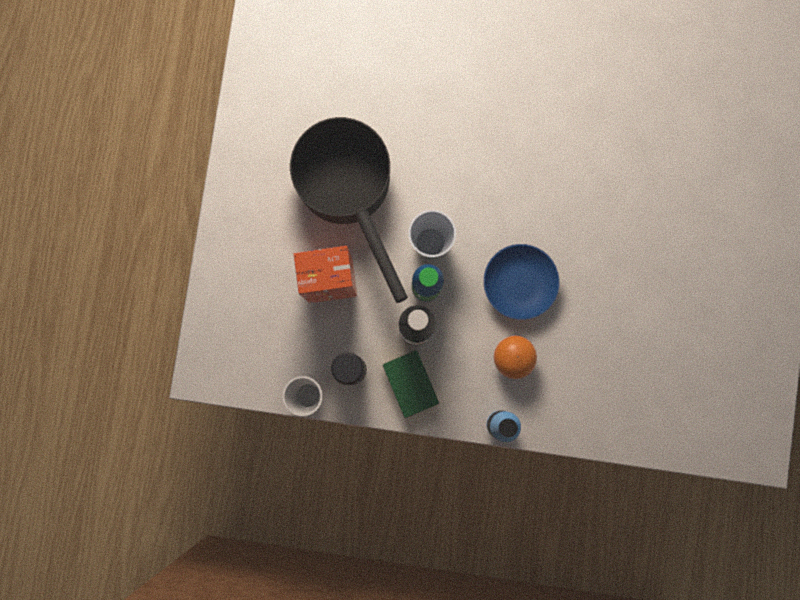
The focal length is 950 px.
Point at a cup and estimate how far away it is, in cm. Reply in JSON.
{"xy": [302, 396], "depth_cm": 165.7}
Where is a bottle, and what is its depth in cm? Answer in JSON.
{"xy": [503, 426], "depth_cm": 152.9}
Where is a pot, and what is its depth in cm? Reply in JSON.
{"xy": [346, 181], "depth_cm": 169.0}
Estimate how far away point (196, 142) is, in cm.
236.3
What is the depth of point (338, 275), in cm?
150.4
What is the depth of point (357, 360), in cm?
153.2
